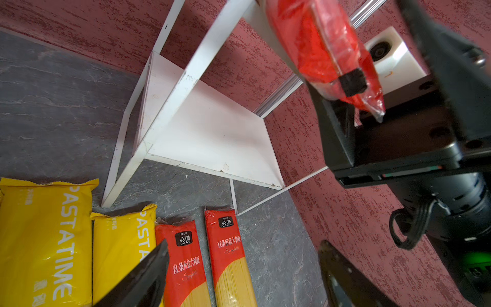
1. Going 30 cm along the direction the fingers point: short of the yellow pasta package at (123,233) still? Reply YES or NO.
NO
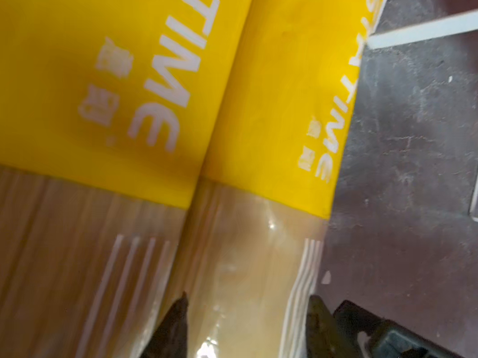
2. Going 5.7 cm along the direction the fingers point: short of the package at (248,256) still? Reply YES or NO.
NO
